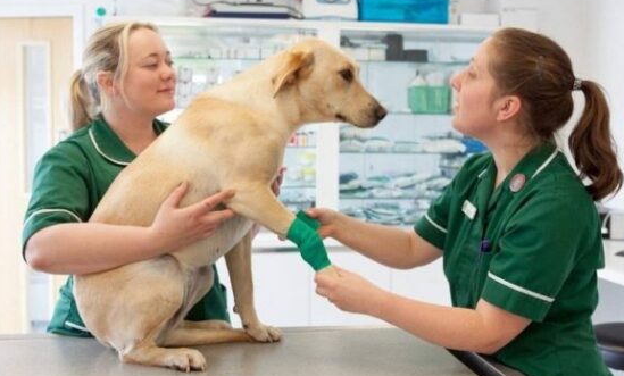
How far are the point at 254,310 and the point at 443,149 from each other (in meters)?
2.81

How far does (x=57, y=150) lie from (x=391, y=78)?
9.67 ft

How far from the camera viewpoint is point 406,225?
4.08m

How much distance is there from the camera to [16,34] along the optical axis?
3962 millimetres

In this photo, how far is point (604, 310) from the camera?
337 cm

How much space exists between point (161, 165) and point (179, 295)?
0.86ft

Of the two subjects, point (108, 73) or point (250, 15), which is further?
point (250, 15)

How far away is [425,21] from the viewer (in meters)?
3.81

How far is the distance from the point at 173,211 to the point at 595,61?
337 centimetres

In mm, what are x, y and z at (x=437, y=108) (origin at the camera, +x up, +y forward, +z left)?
(465, 4133, -731)

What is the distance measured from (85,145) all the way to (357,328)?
72 cm

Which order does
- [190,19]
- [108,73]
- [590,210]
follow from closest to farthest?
[590,210], [108,73], [190,19]

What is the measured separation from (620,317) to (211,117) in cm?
265

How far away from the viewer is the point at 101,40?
1.56 metres

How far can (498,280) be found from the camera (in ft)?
4.02

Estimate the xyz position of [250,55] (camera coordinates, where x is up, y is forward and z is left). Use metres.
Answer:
(0.75, 3.96, 0.35)

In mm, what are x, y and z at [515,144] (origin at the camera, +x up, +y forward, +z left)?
(84, 1380, -397)

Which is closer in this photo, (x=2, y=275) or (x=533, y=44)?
(x=533, y=44)

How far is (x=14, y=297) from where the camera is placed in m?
4.08

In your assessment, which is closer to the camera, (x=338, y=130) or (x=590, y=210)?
(x=590, y=210)

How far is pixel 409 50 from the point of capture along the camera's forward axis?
405 centimetres

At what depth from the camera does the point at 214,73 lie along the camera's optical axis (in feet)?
13.0

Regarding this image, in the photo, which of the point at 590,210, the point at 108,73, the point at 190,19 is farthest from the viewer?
the point at 190,19
